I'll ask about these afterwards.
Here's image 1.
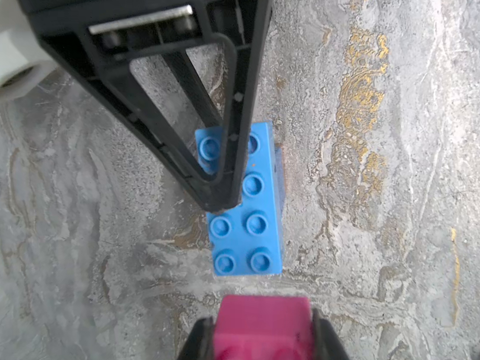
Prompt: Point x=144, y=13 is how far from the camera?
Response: 0.077 m

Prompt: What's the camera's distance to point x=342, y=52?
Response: 0.174 m

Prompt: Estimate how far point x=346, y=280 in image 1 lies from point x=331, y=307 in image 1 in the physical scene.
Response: 0.023 m

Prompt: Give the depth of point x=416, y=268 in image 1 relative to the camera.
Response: 0.191 m

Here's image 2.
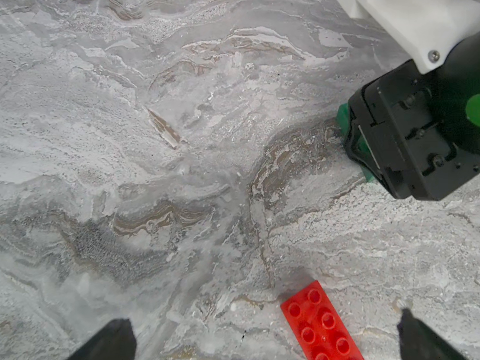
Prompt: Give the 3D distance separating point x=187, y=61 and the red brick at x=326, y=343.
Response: 0.270 m

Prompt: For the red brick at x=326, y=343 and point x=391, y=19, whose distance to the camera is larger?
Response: The red brick at x=326, y=343

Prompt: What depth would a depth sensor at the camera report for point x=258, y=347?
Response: 0.213 m

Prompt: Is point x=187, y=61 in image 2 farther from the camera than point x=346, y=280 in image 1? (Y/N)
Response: Y

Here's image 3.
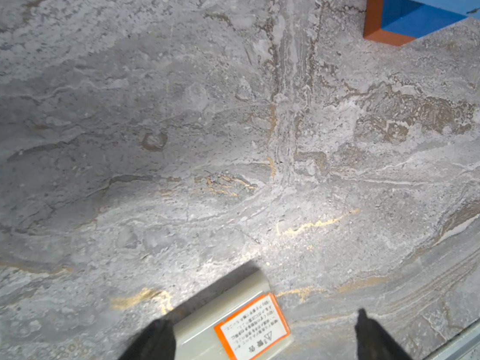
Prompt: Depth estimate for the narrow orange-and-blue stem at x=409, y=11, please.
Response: 0.157 m

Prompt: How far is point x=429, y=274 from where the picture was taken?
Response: 0.240 m

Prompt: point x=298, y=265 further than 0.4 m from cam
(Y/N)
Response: N

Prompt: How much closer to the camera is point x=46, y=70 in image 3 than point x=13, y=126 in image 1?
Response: 0.072 m

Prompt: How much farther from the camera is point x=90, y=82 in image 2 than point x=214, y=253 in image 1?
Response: 0.187 m

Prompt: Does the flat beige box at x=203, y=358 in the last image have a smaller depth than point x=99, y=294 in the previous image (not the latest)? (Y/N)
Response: Y

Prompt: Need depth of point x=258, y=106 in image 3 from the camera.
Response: 0.188 m

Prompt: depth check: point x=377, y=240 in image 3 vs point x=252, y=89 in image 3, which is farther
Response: Point x=377, y=240 in image 3

